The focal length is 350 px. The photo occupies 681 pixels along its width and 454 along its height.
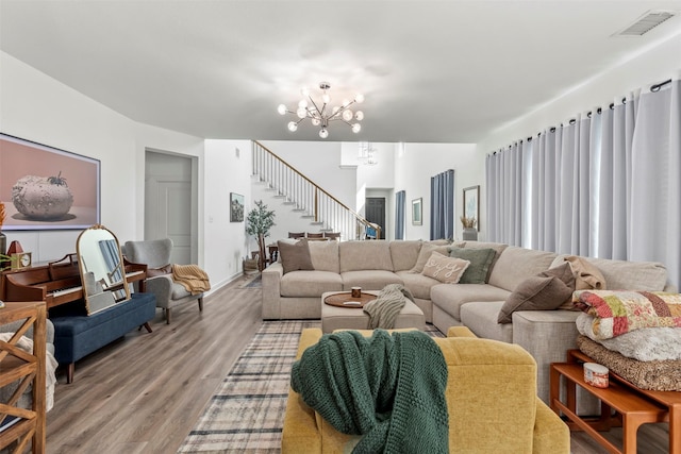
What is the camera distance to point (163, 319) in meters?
4.14

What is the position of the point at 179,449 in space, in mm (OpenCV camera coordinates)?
(-838, 1156, 1794)

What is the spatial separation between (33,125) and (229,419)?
294 cm

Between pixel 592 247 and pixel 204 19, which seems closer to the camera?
pixel 204 19

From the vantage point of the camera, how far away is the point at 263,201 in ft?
28.4

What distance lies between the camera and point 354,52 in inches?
103

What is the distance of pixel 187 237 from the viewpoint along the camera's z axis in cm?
561

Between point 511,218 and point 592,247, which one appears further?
point 511,218

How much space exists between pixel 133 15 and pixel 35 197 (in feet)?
6.18

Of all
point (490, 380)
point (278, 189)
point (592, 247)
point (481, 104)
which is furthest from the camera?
point (278, 189)

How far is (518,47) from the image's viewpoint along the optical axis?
8.33ft

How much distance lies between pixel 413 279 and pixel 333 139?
2.51 m

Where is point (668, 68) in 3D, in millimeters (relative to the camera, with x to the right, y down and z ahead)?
(2367, -1143, 2488)

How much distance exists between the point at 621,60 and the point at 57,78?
4831mm

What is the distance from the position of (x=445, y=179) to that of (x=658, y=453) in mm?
5384

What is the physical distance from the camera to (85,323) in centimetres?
264

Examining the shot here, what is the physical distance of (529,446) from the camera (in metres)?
0.96

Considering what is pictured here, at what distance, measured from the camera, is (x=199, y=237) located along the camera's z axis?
5402 mm

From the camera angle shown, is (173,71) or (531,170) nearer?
(173,71)

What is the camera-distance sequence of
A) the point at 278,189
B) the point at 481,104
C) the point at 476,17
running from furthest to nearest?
the point at 278,189
the point at 481,104
the point at 476,17

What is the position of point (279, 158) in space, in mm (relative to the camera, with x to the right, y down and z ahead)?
(-1582, -1761, 8922)

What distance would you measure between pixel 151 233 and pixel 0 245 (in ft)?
10.6

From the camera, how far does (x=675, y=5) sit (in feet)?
6.68
